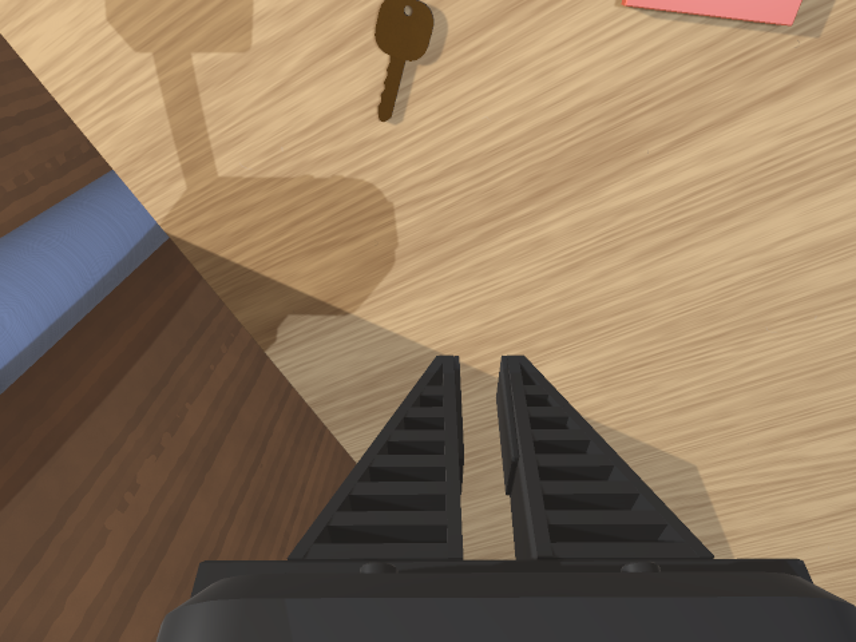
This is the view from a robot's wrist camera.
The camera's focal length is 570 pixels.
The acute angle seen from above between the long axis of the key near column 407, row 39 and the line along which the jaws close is 73°.
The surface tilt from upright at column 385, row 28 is 90°.
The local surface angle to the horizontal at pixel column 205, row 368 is 90°.
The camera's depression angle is 56°.
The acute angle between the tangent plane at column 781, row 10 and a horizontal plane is 0°.
